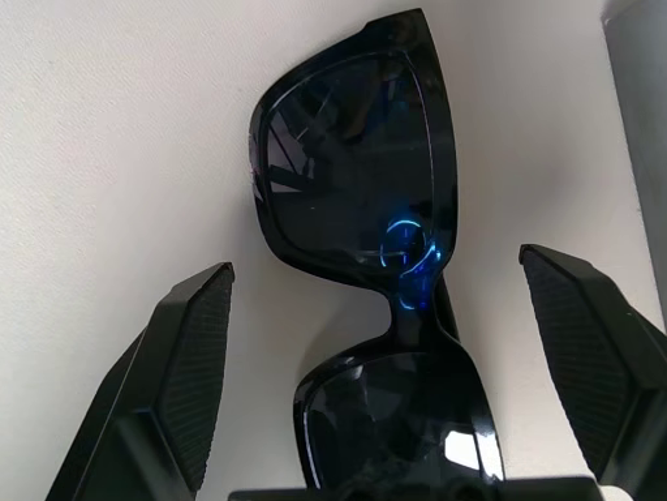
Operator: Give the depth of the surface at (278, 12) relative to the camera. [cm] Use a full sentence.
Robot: In this image, the depth of the surface at (278, 12) is roughly 14.0 cm.
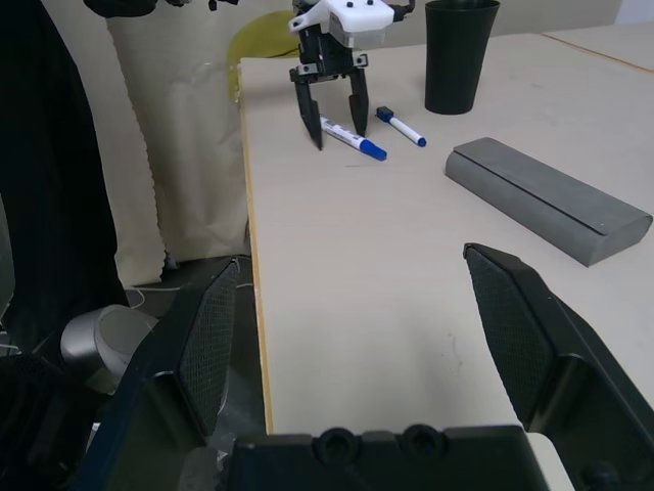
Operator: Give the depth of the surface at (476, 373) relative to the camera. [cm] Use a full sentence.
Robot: In this image, the depth of the surface at (476, 373) is roughly 22.2 cm.
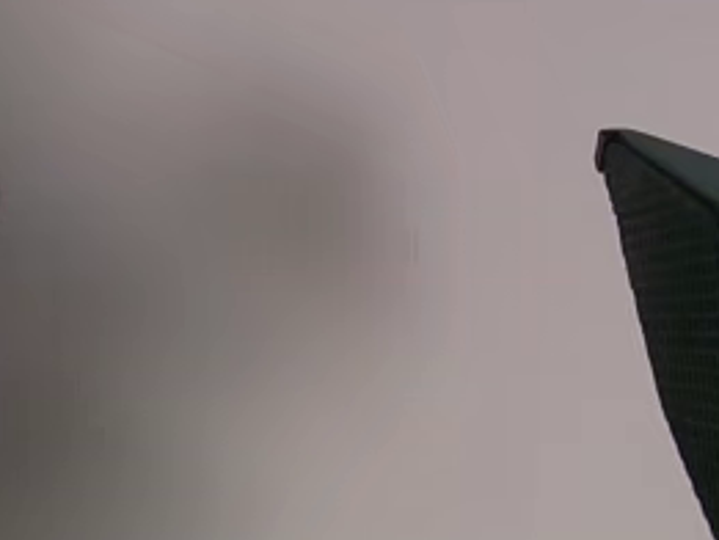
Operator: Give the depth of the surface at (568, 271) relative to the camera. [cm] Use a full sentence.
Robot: In this image, the depth of the surface at (568, 271) is roughly 19.7 cm.
